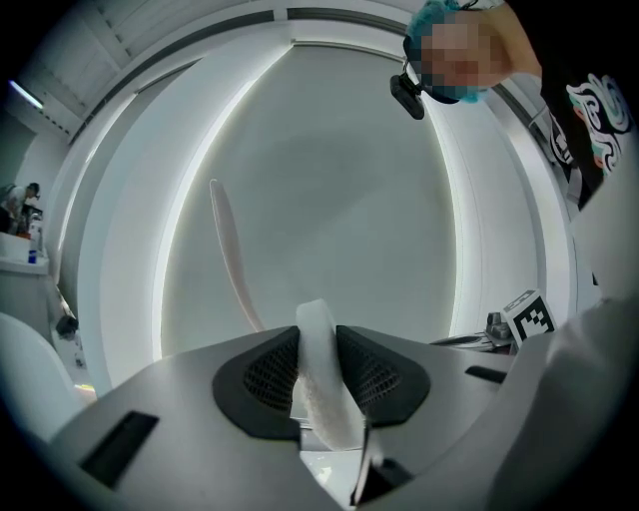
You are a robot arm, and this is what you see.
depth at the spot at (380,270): 0.33 m
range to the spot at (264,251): 0.32 m
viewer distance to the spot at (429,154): 0.37 m
